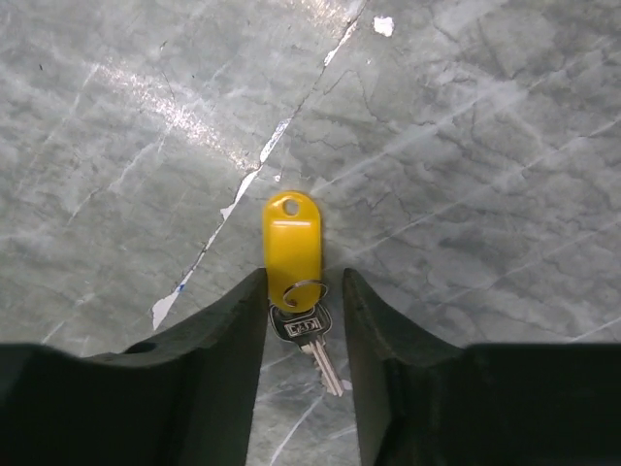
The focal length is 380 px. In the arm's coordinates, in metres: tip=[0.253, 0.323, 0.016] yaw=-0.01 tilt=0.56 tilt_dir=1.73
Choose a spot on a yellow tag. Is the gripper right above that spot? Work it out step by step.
Yellow tag: pixel (292, 218)
Going straight down, the gripper lands at: (304, 278)
Error right in the image ≈ -0.003 m
Error up in the image ≈ 0.025 m
Image right, in the arm's axes = (cos(yaw), sin(yaw)) = (cos(-0.01), sin(-0.01)) = (1.000, -0.010)
Image up, in the arm's axes = (-sin(yaw), cos(yaw)) = (0.010, 1.000)
Move = error right × image right + error up × image up = -0.003 × (1.000, -0.010) + 0.025 × (0.010, 1.000) = (-0.003, 0.025) m
Target = tip + move = (0.253, 0.323) + (-0.003, 0.025) = (0.250, 0.348) m
Length of the move = √((-0.003)² + 0.025²) = 0.025 m
Lined up (within 0.02 m)? 0.025 ≥ 0.02, so no
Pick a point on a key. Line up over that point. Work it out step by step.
Key: pixel (305, 329)
Going straight down, the gripper lands at: (304, 278)
Error right in the image ≈ 0.000 m
Error up in the image ≈ -0.023 m
Image right, in the arm's axes = (cos(yaw), sin(yaw)) = (cos(-0.01), sin(-0.01)) = (1.000, -0.010)
Image up, in the arm's axes = (-sin(yaw), cos(yaw)) = (0.010, 1.000)
Move = error right × image right + error up × image up = 0.000 × (1.000, -0.010) + (-0.023) × (0.010, 1.000) = (0.000, -0.023) m
Target = tip + move = (0.253, 0.323) + (0.000, -0.023) = (0.253, 0.300) m
Length of the move = √(0.000² + (-0.023)²) = 0.023 m
Already lined up (within 0.02 m)? 0.023 ≥ 0.02, so no
